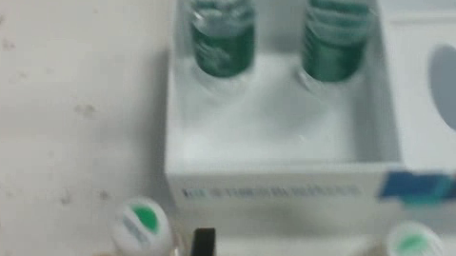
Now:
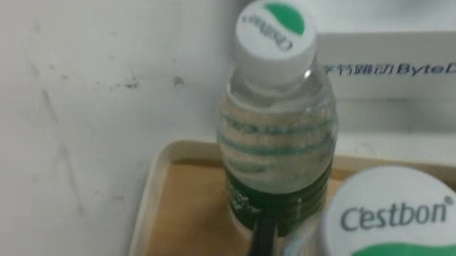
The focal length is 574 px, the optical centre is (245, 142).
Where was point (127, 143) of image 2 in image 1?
[60, 252]
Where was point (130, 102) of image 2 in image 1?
[64, 215]
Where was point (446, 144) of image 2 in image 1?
[315, 245]
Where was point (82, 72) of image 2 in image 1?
[23, 189]
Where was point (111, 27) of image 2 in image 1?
[49, 147]
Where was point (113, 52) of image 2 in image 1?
[50, 171]
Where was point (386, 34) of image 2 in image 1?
[257, 174]
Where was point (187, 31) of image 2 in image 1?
[112, 150]
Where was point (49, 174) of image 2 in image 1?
out of view
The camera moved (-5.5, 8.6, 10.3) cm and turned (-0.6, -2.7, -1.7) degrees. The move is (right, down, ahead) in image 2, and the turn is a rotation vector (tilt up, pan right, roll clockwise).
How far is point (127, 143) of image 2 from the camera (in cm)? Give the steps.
Match in image 1: (60, 252)
Lens distortion: small
With the camera's turn undone = (60, 252) rotated by (0.6, 2.7, 1.7) degrees = (87, 239)
Disparity in y = 239 - 143 = 96 px
Pixels from centre = 239 - 142 = 97 px
Depth = (focal length × move down - pixels from centre × move ahead) / disparity = (574 × 8.6 - 97 × 10.3) / 96 = (4936.4 - 999.1) / 96 = 3937.3 / 96 = 41.0 cm
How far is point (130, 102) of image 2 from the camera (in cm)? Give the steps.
Match in image 1: (64, 215)
Lens distortion: small
With the camera's turn undone = (64, 215) rotated by (0.6, 2.7, 1.7) degrees = (92, 203)
Disparity in y = 203 - 102 = 101 px
Pixels from centre = 203 - 142 = 61 px
Depth = (focal length × move down - pixels from centre × move ahead) / disparity = (574 × 8.6 - 61 × 10.3) / 101 = (4936.4 - 628.3) / 101 = 4308.1 / 101 = 42.7 cm
